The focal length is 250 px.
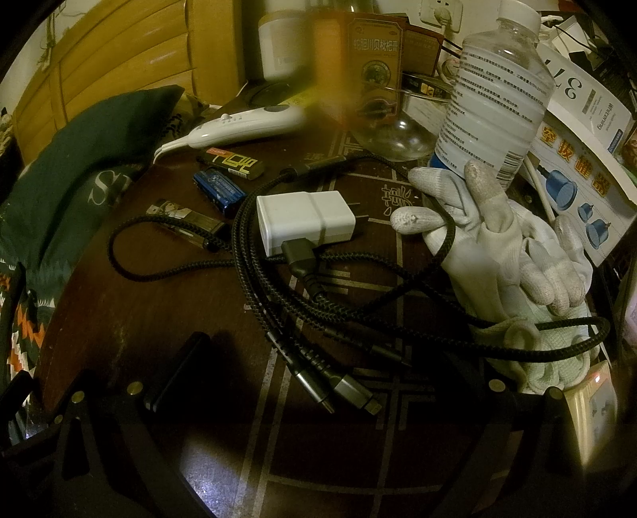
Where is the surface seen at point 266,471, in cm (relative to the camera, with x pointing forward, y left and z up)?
(8.7, 2.3, -9.9)

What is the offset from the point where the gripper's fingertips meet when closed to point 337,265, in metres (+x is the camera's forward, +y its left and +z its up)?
(0.021, -0.014, 0.038)

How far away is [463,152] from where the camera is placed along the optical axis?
0.150 meters

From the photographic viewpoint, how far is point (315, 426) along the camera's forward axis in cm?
10.2

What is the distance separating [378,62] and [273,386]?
325 millimetres

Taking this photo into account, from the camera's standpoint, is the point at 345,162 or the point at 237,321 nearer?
the point at 237,321

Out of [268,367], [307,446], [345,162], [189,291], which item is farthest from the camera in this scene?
[345,162]

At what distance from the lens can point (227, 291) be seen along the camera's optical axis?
5.66 inches

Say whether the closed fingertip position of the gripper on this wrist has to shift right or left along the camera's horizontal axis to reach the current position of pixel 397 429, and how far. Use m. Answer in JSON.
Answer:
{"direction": "right", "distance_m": 0.041}

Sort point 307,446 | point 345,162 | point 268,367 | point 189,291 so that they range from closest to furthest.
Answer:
point 307,446 < point 268,367 < point 189,291 < point 345,162

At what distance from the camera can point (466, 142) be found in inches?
5.65

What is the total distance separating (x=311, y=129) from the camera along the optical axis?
0.875 feet

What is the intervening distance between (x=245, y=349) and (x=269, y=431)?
0.152 feet

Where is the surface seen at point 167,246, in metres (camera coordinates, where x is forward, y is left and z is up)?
(0.163, 0.111, 0.016)

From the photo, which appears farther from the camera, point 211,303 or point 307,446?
point 211,303

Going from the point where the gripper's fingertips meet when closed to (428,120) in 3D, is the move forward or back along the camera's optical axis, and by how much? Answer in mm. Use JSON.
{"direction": "forward", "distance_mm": 95}

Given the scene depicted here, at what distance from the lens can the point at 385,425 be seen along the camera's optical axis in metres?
0.100

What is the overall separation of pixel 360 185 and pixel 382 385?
0.512 ft

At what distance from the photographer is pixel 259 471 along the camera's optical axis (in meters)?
0.086

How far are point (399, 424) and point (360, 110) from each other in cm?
30.9

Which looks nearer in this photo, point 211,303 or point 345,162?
point 211,303

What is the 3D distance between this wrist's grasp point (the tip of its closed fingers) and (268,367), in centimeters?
3.1

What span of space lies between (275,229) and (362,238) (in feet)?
0.204

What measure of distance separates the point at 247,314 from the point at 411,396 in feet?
0.332

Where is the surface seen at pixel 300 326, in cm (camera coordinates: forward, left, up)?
(12.9, 0.7, -3.2)

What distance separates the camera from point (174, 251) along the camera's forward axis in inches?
6.31

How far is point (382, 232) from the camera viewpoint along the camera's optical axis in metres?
0.169
